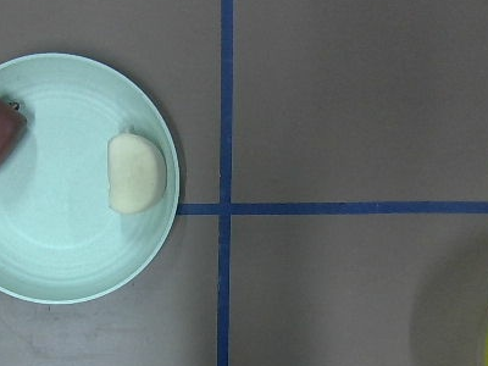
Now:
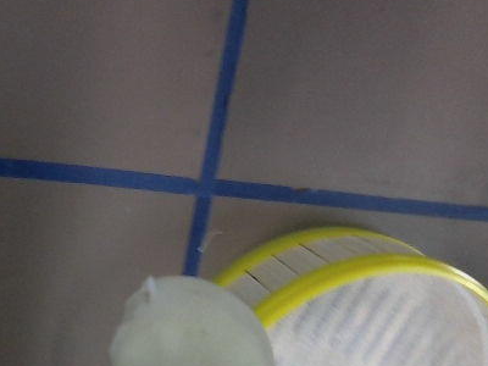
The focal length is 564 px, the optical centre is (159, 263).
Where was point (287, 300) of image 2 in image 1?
out of view
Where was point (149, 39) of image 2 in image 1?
[460, 118]
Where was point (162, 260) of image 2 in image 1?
[480, 260]
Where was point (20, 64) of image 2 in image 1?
[383, 144]
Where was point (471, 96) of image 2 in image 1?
out of view
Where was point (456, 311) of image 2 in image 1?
out of view
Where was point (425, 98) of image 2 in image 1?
out of view
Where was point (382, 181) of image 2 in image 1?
out of view
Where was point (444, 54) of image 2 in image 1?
out of view
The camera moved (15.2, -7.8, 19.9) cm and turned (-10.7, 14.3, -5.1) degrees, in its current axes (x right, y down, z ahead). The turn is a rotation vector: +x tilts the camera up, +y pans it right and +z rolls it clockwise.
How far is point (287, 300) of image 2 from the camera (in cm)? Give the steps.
In image 1: out of view, so can't triangulate
Depth by eye ≈ 29.2 cm
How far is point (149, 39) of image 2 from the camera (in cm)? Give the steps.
In image 1: (460, 118)
Lens distortion: small
With the camera's turn undone = (460, 118) rotated by (10.7, -14.3, 5.1) degrees = (325, 40)
Disparity in x = 325 − 149 = 176 px
Pixels from centre = 325 − 159 = 166 px
Depth = (focal length × move right − pixels from centre × move ahead) ÷ disparity = (564 × 15.2 − 166 × 19.9) ÷ 176 = (8572.8 − 3303.4) ÷ 176 = 5269.4 ÷ 176 = 29.9 cm
